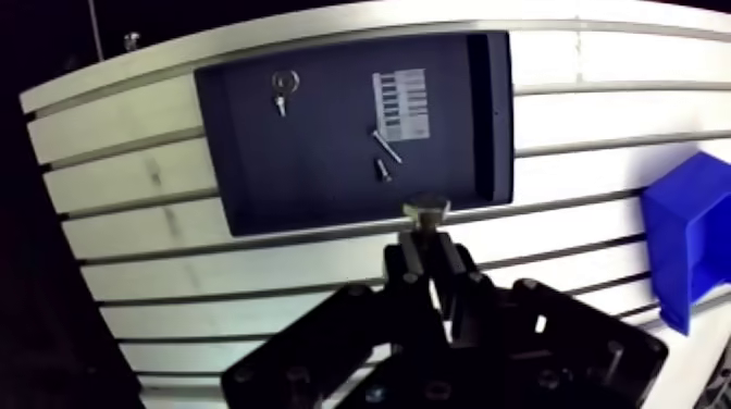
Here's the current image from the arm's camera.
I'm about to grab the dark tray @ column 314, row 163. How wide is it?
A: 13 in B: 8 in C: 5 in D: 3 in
C
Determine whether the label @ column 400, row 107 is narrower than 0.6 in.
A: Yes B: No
B
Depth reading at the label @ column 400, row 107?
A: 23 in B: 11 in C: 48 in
B
